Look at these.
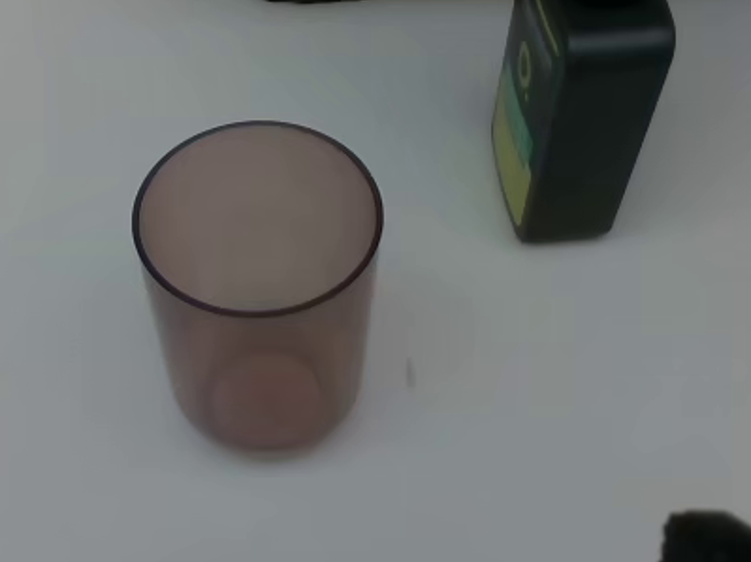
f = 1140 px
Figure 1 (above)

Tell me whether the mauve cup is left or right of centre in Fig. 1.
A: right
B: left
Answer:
B: left
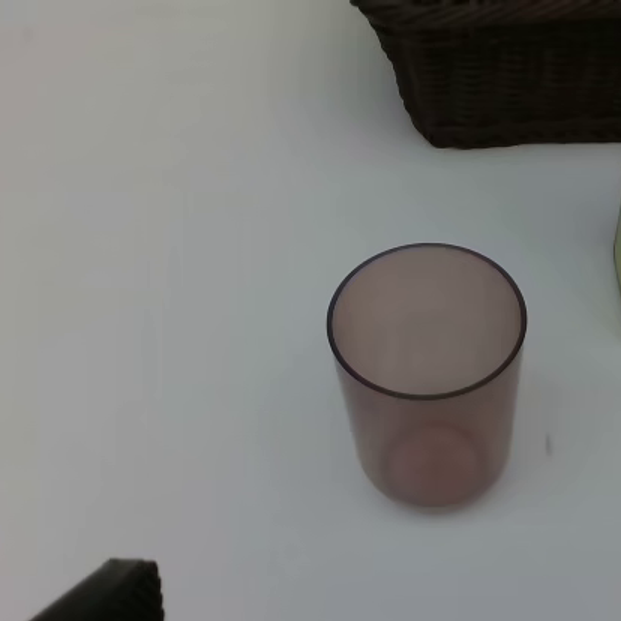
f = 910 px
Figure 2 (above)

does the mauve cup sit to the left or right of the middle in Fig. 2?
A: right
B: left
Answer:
A: right
